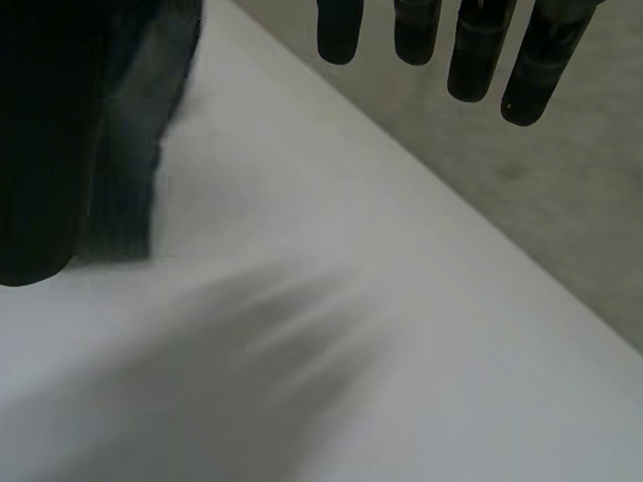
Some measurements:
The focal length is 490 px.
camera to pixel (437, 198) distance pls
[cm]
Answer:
approx. 60.7 centimetres
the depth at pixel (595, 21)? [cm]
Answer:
approx. 56.2 centimetres
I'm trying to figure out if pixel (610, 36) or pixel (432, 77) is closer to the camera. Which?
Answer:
pixel (610, 36)
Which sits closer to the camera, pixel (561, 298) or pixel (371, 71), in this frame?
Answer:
pixel (561, 298)
